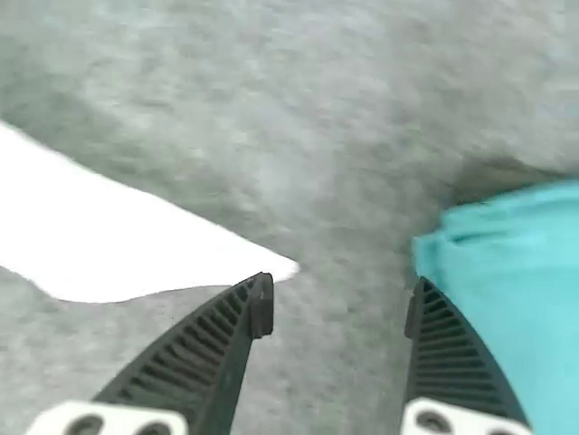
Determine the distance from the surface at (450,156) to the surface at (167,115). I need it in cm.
14.1

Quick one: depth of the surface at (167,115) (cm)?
19.6

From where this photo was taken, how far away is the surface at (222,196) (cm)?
19.6

